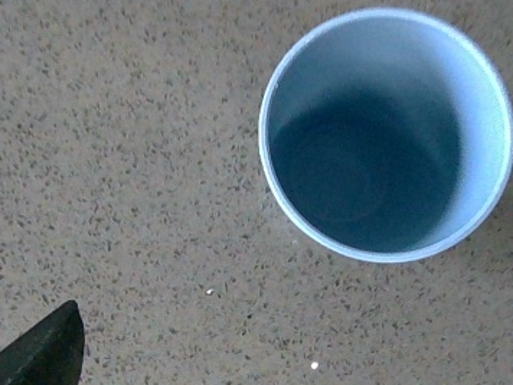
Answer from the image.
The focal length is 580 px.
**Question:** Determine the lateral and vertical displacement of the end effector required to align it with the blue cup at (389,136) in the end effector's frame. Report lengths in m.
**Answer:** Shift 0.050 meters right and 0.037 meters down.

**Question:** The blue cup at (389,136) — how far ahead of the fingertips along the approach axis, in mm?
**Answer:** Roughly 168 millimeters ahead of the tips.

